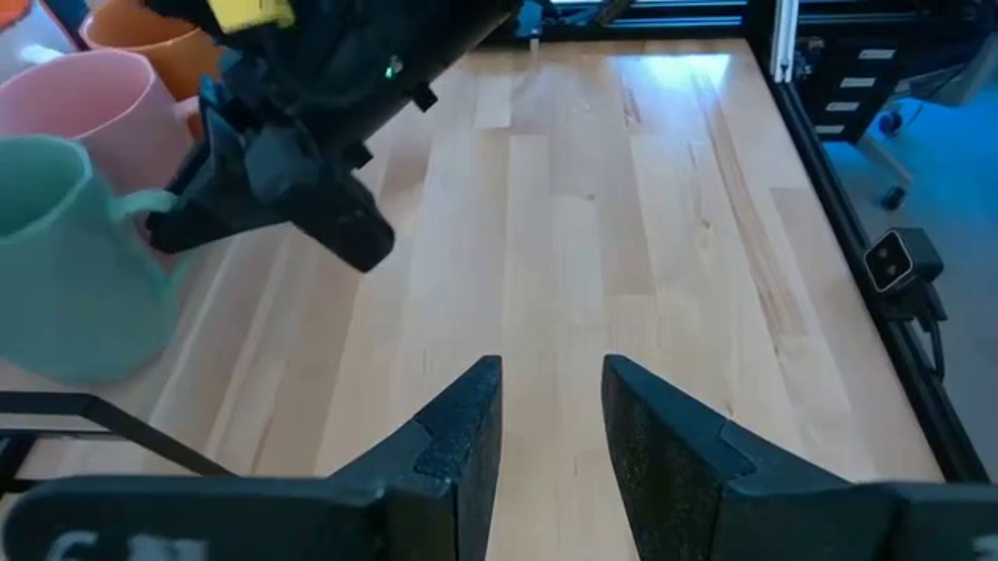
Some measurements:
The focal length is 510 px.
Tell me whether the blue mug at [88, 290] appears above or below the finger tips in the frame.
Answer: The blue mug at [88, 290] appears above the finger tips in the frame.
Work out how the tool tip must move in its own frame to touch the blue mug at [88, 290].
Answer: The TCP reaches the blue mug at [88, 290] after a tool-frame translation of 21.0 centimeters to the left, 2.9 centimeters down and 12.7 centimeters forward.
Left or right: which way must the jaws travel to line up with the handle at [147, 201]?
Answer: To center on the handle at [147, 201], the arm must translate left.
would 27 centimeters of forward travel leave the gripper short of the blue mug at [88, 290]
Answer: no
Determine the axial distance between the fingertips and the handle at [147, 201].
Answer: The axial distance from the jaws to the handle at [147, 201] is 13.8 centimeters.
